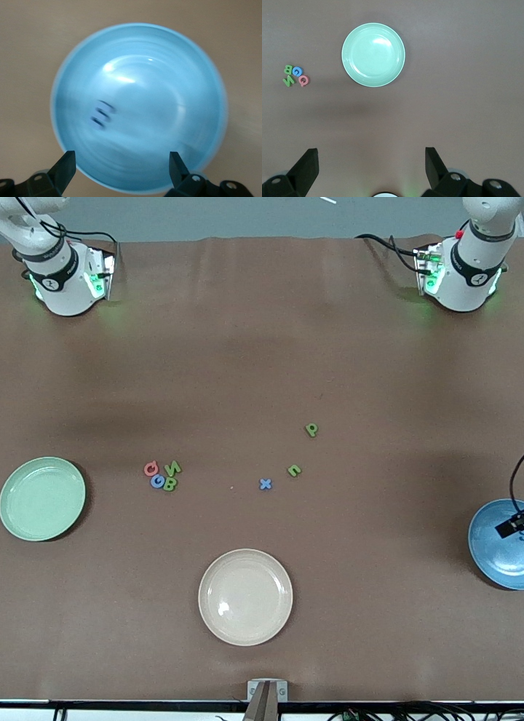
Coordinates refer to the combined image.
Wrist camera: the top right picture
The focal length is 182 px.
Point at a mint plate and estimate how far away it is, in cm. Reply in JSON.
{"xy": [373, 54], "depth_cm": 58.8}
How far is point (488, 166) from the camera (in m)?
0.66
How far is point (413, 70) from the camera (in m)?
0.60
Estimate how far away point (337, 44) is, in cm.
58.7
